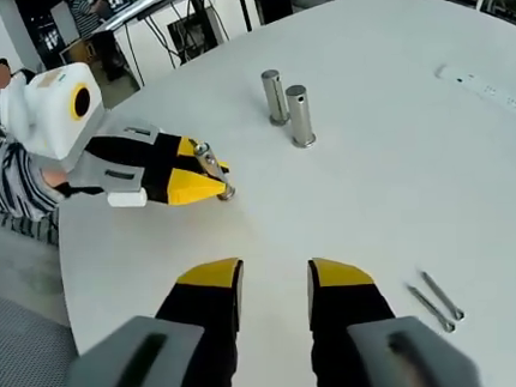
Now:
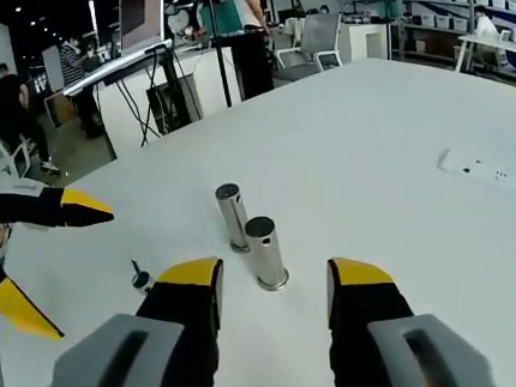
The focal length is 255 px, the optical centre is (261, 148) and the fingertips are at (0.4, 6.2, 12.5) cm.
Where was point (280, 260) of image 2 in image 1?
[309, 124]
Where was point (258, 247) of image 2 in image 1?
[294, 106]
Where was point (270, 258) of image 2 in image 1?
[303, 117]
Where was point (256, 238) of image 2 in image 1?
[293, 97]
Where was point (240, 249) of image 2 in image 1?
[278, 123]
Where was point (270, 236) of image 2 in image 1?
[303, 96]
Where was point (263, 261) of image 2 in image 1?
[297, 119]
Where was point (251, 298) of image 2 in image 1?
[286, 154]
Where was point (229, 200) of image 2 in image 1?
[271, 80]
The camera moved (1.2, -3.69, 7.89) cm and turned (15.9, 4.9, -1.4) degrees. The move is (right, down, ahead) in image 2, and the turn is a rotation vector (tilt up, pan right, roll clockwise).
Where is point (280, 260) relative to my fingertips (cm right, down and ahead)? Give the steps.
Same point in image 1: (309, 124)
Lens distortion: too large to triangulate
Depth by eye ≈ 16.7 cm
Right of the camera ≈ 1.3 cm
Down from the camera ≈ 7.9 cm
From the fingertips = (right, down, depth) − fingertips = (1.3, 7.9, 16.7) − (0.4, 6.2, 12.5) = (0.9, 1.7, 4.2) cm
Between the fingers? no
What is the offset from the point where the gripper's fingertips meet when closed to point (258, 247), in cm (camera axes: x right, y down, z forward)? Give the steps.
Same point in image 1: (294, 106)
Lens distortion: too large to triangulate
Depth by eye ≈ 15.2 cm
Right of the camera ≈ -0.2 cm
Down from the camera ≈ 6.3 cm
From the fingertips = (right, down, depth) − fingertips = (-0.2, 6.3, 15.2) − (0.4, 6.2, 12.5) = (-0.6, 0.1, 2.7) cm
Between the fingers? no
